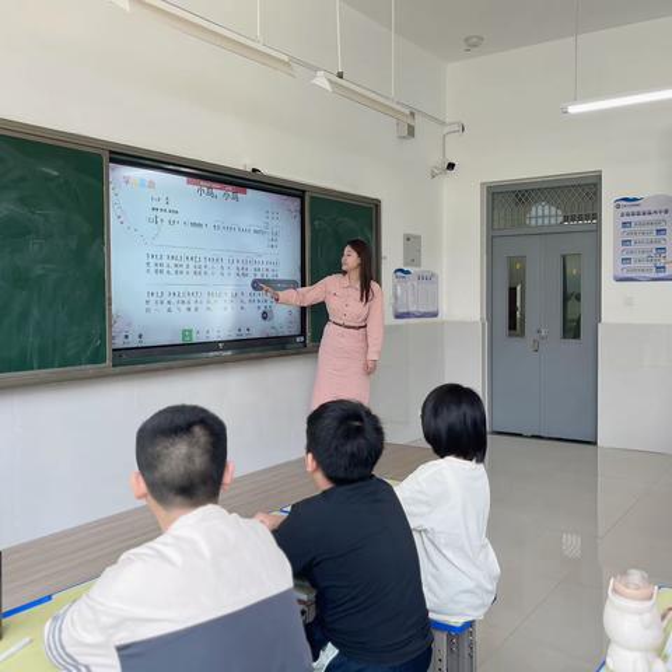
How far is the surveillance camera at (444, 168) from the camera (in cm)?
704.3
